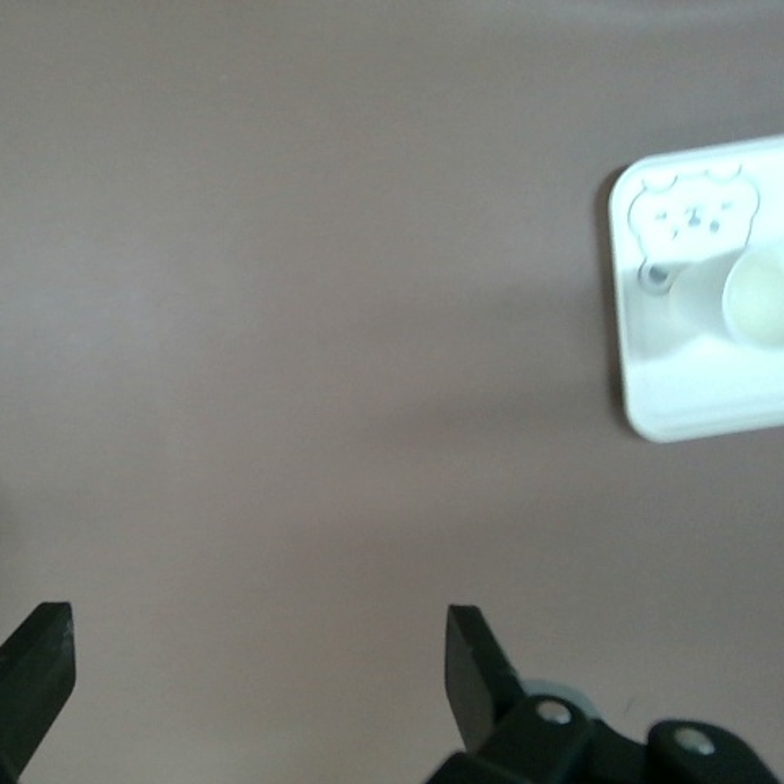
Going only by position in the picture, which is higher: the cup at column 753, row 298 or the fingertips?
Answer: In the picture, the cup at column 753, row 298 appears higher than the fingertips.
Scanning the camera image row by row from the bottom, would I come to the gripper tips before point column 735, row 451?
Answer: Yes.
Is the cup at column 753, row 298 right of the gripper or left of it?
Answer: Right, judging by the image.
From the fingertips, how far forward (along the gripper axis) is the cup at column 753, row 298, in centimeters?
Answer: Around 27.7 centimeters forward.
